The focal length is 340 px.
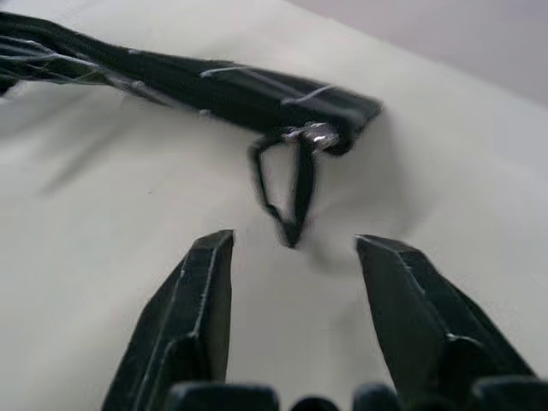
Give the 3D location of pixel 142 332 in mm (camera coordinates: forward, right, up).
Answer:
(60, -23, -23)

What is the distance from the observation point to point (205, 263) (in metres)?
0.073

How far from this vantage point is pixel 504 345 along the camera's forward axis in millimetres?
62

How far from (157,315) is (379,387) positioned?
1.59 inches

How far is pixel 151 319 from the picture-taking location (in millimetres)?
62

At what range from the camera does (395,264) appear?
0.250 ft

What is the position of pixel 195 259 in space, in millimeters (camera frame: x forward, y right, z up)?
(75, -16, -12)

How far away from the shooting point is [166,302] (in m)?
0.064

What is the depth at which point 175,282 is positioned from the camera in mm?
69

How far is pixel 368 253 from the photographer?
9.5 cm

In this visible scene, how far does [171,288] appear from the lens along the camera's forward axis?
0.220ft

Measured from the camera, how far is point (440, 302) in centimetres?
6.4

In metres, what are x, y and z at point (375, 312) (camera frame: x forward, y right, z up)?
(0.087, 0.027, -0.028)
